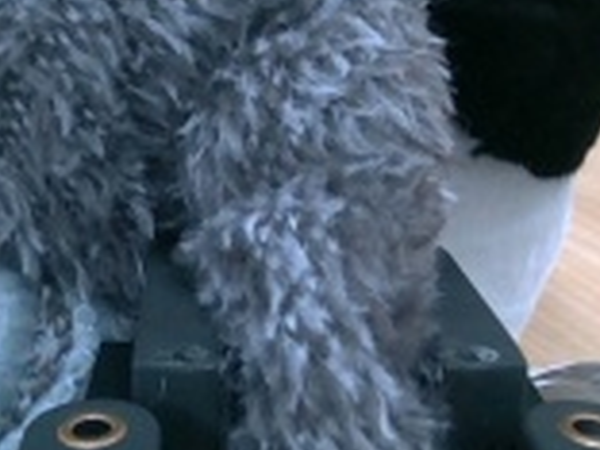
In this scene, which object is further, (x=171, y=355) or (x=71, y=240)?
(x=71, y=240)

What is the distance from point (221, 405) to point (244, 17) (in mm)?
41

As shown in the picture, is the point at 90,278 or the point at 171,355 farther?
the point at 90,278

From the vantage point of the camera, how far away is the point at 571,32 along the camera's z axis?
12.6cm

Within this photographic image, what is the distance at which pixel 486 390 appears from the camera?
79 millimetres

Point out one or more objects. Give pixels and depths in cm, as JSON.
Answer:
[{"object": "grey fuzzy cloth", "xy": [182, 78], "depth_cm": 9.0}]

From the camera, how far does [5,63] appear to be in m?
0.092

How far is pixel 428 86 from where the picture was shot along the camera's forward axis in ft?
0.294

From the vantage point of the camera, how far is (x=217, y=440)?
0.077 metres

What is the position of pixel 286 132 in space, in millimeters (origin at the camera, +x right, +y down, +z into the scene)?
(-2, -9, 85)

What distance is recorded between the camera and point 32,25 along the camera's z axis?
3.58 inches

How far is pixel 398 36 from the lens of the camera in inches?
3.50

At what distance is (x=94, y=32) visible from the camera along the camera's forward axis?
0.090 meters

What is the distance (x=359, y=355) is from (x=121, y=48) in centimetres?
4.2

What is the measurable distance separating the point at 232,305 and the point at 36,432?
0.023 metres

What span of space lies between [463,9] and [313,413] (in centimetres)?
7.4

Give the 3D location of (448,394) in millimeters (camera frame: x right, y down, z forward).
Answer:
(13, 16, 78)
